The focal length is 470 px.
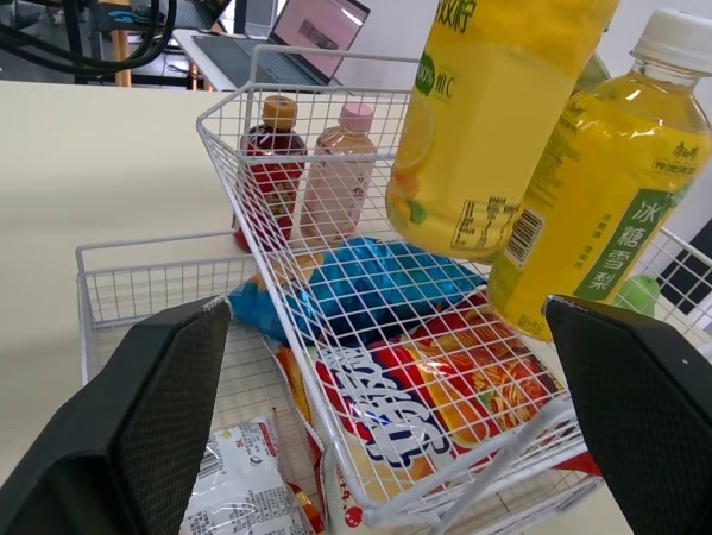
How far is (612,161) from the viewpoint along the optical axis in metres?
0.183

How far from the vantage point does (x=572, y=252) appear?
8.14 inches

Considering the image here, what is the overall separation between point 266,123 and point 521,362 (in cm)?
27.4

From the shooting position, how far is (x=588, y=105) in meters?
0.190

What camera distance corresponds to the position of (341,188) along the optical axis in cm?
44.2

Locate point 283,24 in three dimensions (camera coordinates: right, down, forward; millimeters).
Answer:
(-198, -662, 1260)

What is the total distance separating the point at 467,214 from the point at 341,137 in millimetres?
255

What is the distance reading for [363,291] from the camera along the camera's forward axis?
1.076 ft

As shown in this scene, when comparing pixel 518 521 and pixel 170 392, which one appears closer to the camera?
pixel 170 392

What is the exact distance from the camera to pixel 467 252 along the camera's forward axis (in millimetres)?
212

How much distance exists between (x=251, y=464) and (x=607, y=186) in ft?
0.756

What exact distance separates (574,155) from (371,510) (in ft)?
0.515

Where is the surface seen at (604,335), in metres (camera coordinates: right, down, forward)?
(0.043, 0.012, 0.080)

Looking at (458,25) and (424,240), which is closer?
(458,25)

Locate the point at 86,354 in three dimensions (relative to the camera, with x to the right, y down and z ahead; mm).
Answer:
(-170, 55, 291)

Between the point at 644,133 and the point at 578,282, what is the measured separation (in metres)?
0.069

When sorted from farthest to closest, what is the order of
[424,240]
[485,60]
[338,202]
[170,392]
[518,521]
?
[338,202], [518,521], [424,240], [485,60], [170,392]

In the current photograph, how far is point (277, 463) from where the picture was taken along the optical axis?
27.2cm

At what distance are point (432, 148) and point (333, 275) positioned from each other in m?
0.153

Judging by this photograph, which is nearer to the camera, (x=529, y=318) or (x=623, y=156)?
(x=623, y=156)

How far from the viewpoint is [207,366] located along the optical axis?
0.087 metres

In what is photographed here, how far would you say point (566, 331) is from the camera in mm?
96

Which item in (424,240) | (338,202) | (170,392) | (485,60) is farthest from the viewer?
(338,202)
